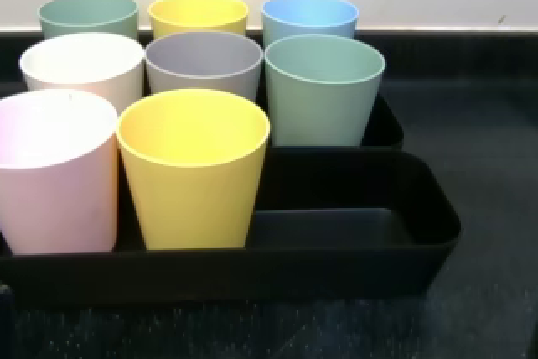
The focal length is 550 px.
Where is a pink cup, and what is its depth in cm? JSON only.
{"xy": [42, 168], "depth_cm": 23.7}
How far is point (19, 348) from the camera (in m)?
0.264
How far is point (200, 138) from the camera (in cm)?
30.3
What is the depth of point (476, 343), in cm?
27.3
